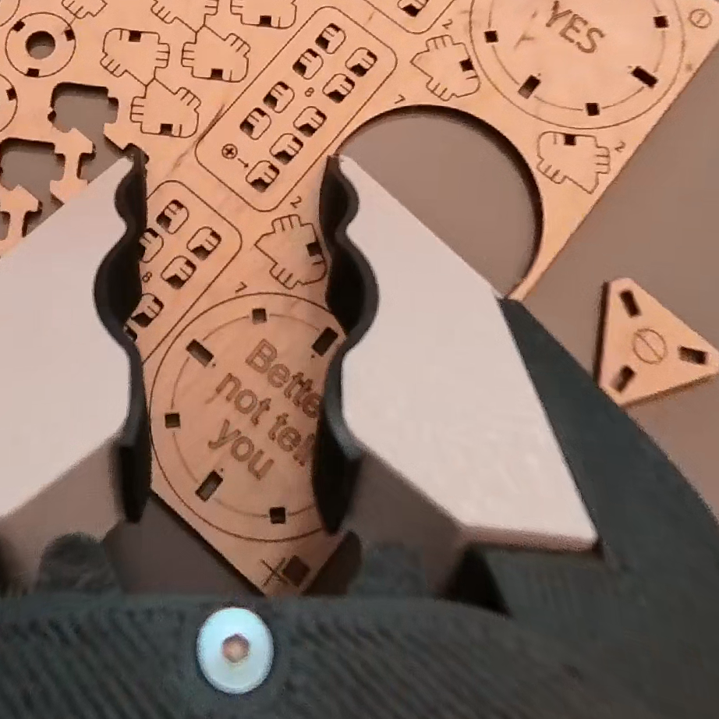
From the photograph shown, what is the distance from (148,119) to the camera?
140 mm

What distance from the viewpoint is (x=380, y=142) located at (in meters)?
0.153

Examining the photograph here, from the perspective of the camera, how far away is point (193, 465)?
14.6 cm

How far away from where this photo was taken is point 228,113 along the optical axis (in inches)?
5.66

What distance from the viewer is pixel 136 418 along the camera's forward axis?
7.3cm

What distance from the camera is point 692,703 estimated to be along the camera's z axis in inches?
2.52
